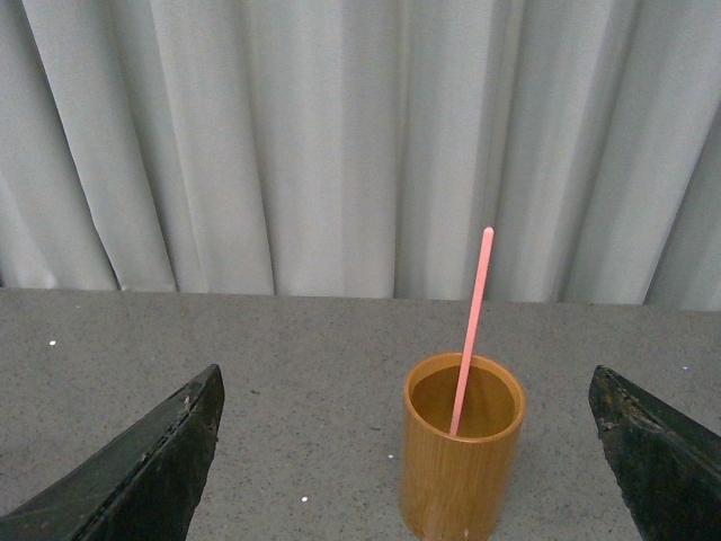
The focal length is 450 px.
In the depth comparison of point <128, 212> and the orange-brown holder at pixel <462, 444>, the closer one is the orange-brown holder at pixel <462, 444>.
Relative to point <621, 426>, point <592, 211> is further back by fifty-three centimetres.
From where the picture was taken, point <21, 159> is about fifty-five centimetres away.
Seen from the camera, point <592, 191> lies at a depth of sixty-one centimetres.
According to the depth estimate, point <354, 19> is forty-five centimetres from the camera.
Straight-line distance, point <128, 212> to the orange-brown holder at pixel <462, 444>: fifty centimetres.
